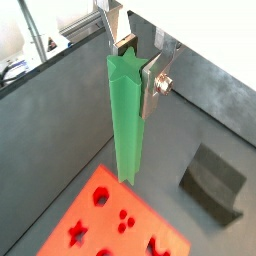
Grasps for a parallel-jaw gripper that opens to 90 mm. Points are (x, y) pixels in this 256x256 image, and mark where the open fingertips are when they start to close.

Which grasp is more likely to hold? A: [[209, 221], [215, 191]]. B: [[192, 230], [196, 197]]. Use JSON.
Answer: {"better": "A", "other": "misses"}

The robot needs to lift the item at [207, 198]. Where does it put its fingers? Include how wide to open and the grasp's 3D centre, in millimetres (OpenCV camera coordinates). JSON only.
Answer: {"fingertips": [[198, 210], [208, 186]], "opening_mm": 55, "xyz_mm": [183, 121, 361]}

